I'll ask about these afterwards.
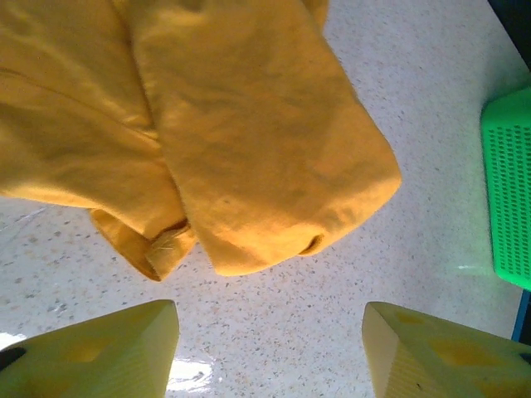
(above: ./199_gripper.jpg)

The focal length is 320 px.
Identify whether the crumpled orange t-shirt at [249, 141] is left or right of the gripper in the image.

left

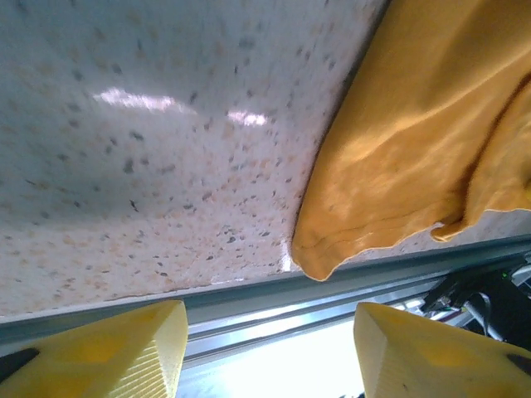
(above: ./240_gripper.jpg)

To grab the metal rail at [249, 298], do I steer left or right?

left

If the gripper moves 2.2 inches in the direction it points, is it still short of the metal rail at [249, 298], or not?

Yes

